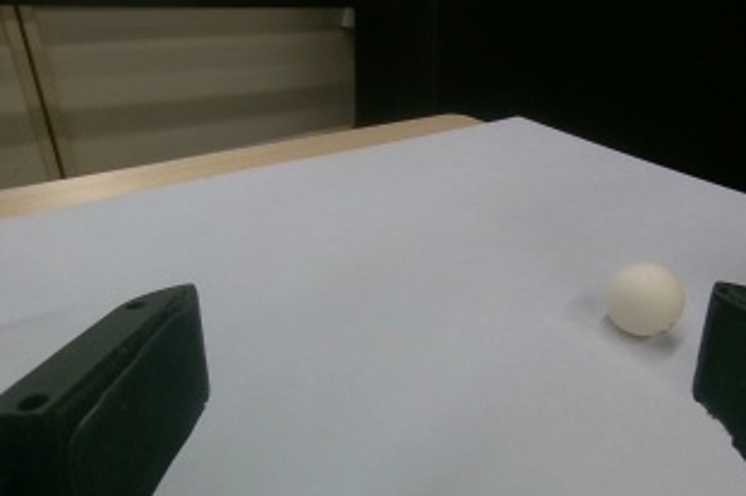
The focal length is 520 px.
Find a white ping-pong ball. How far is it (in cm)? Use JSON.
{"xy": [644, 288], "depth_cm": 26.6}
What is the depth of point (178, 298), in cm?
8.1
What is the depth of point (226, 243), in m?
0.333
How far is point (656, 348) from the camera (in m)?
0.280
